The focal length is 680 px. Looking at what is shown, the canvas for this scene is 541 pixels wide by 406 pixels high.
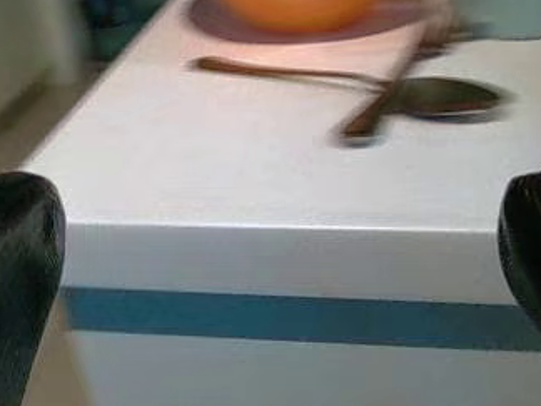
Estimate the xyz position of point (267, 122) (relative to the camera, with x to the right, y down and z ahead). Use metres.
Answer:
(-0.002, -0.042, 0.353)

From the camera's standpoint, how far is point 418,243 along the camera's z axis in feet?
0.884

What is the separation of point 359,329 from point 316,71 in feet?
0.561

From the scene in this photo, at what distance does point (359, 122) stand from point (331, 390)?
0.127 m

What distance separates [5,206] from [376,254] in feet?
0.675

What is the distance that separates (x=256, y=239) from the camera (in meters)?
0.275

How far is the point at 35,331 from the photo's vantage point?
92 mm

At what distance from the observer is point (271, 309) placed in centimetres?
29.9

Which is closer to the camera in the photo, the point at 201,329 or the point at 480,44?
the point at 201,329

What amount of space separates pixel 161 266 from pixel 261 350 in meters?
0.065

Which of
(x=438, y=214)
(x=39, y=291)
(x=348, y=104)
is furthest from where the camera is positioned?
(x=348, y=104)

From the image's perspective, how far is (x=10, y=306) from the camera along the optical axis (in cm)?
8.0

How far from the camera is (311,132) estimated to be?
34.1 cm

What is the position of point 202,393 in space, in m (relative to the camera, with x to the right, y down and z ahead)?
(-0.033, 0.092, 0.338)

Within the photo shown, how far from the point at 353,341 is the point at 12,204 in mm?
238

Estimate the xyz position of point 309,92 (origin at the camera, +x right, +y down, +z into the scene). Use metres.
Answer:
(0.022, -0.062, 0.380)

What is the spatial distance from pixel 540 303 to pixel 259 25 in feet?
1.324

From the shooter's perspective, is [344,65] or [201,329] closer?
[201,329]

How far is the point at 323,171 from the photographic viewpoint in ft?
1.013

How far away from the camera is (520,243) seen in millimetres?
99

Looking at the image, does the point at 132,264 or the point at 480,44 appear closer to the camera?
the point at 132,264

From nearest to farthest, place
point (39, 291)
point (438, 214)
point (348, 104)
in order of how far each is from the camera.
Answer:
point (39, 291) < point (438, 214) < point (348, 104)

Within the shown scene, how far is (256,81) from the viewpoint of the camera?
1.313ft
